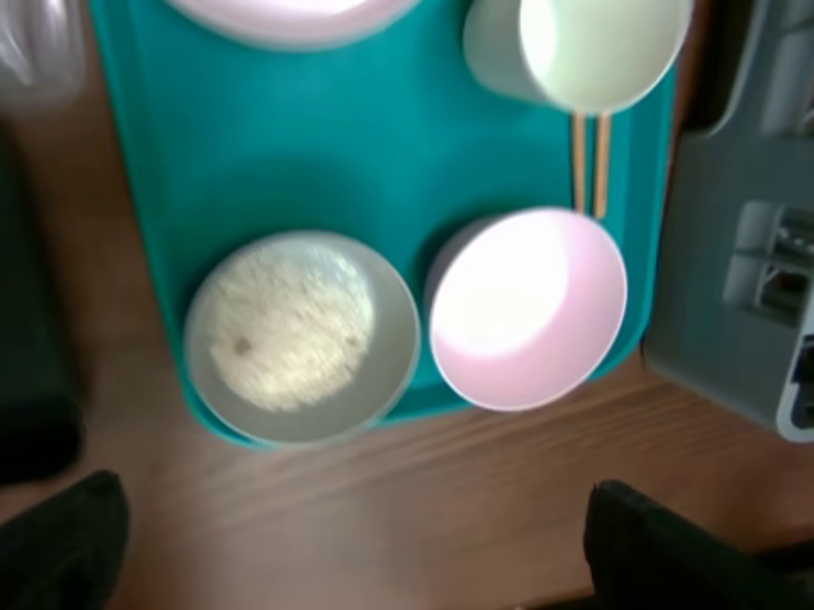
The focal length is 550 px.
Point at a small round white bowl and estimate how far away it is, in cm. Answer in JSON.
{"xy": [524, 285], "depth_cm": 34.4}
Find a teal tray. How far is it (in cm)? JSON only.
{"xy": [351, 141], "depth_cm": 30.0}
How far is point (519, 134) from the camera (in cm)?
31.8
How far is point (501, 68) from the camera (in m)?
0.253
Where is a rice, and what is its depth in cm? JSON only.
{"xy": [292, 321], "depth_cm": 30.9}
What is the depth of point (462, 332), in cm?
34.1
